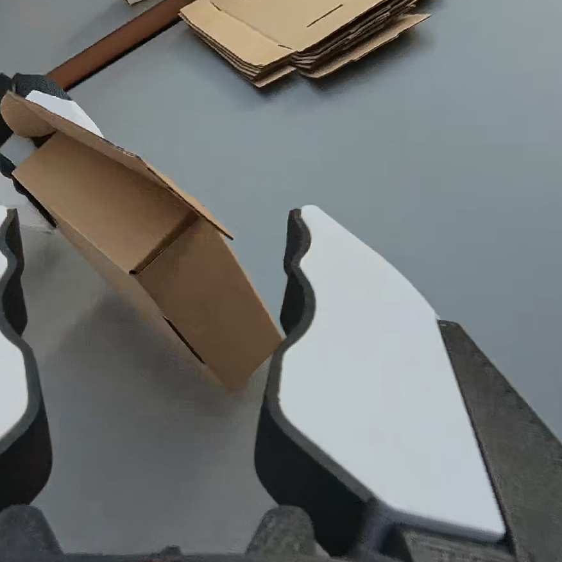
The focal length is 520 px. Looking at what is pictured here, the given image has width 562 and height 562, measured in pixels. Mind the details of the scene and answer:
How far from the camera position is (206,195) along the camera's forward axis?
414 millimetres

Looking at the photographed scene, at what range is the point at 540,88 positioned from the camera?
37.7 cm

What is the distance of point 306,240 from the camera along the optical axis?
11.5 centimetres

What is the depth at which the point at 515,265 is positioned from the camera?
305mm

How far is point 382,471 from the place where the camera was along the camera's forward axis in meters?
0.07

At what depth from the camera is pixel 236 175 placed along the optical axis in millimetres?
419

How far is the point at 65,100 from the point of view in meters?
0.31
